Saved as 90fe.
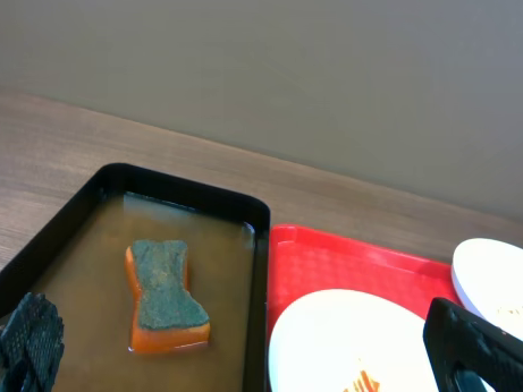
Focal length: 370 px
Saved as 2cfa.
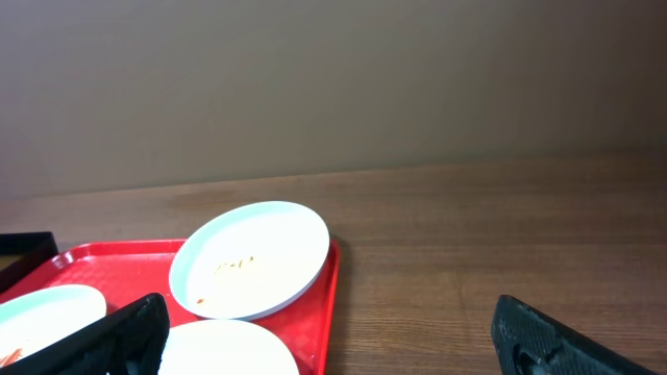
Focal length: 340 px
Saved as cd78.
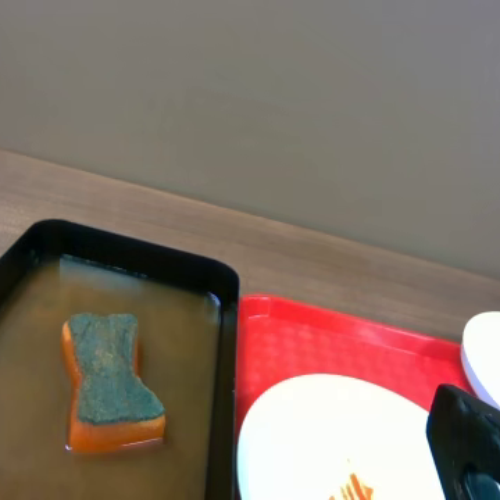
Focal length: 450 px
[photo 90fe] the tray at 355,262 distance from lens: 16.6 inches
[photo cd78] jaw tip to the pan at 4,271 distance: 11.7 inches
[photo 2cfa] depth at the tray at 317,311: 13.0 inches
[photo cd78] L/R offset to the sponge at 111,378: 2.2 inches left
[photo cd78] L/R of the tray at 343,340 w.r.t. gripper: Right
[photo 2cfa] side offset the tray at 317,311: 0.6 inches left
